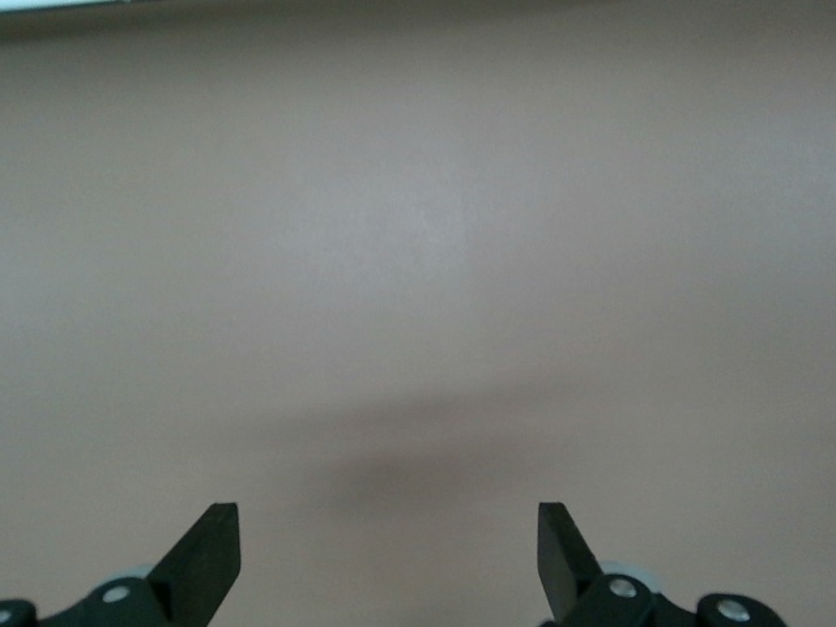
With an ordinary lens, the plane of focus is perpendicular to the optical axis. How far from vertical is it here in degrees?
About 88°.
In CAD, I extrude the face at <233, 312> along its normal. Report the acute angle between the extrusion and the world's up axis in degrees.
About 0°.
